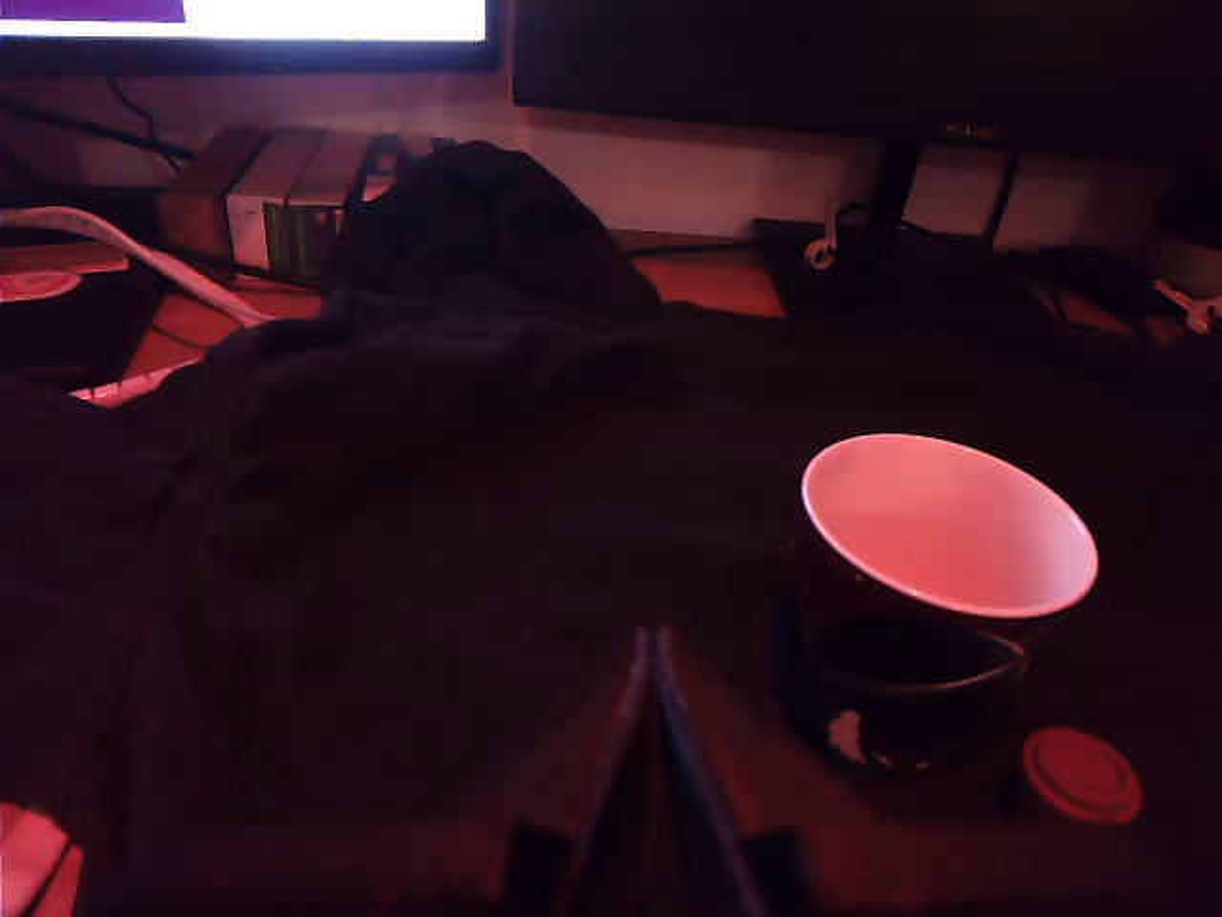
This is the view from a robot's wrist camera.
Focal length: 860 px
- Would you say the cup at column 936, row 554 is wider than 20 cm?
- no
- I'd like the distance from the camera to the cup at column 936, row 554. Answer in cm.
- 29.0 cm
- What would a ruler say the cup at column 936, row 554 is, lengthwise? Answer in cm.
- 10.3 cm
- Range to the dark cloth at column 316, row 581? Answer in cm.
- 30.2 cm
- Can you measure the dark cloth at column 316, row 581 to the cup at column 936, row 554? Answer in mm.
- 213 mm
